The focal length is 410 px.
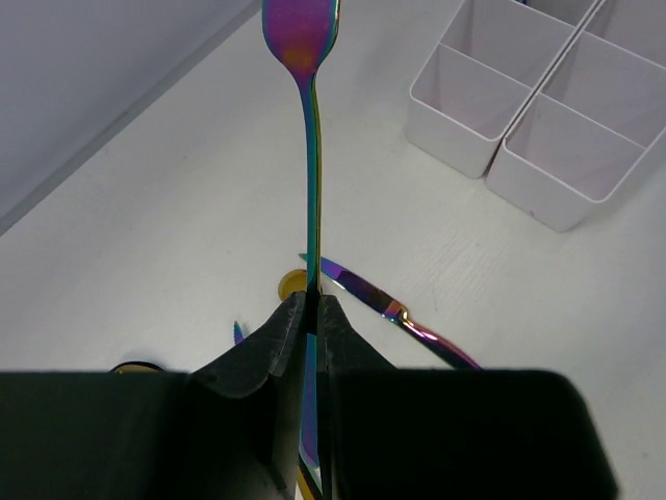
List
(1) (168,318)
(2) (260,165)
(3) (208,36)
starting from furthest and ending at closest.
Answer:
(3) (208,36) → (2) (260,165) → (1) (168,318)

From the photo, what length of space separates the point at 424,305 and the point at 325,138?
20.9 centimetres

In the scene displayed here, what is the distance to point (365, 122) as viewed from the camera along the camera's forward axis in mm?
445

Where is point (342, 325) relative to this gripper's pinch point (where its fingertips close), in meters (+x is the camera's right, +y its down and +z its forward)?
(0.009, 0.002, -0.040)

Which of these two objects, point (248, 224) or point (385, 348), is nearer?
point (385, 348)

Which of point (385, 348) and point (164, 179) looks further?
point (164, 179)

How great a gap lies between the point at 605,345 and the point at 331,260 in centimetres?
25.4

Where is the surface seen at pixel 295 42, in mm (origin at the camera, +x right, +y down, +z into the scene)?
(-9, -59, 112)

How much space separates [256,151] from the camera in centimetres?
44.9

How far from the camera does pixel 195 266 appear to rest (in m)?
0.414

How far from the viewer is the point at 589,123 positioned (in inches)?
12.61

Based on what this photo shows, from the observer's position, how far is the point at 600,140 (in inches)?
12.80

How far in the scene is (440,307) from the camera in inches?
14.75

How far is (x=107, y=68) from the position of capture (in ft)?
1.478

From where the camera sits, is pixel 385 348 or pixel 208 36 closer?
pixel 385 348

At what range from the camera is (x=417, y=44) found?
0.472 metres

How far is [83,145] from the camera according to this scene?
1.576 ft

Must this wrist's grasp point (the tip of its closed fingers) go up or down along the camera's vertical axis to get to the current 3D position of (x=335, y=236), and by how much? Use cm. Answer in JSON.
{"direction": "up", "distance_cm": 3.6}

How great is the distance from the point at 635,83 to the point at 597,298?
0.181m

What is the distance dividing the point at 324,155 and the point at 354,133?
42mm

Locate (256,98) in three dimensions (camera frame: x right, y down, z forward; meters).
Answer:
(-0.084, -0.183, 0.471)

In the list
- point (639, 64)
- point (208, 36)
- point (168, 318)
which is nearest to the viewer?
point (639, 64)

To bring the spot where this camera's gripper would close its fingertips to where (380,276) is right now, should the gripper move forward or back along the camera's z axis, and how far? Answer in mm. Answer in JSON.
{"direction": "forward", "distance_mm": 241}

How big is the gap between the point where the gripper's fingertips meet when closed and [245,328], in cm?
25.6

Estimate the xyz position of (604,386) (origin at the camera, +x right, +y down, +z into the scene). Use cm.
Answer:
(23.2, 11.0, 33.9)

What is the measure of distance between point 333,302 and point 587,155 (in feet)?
1.059

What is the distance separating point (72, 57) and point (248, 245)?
0.880 feet
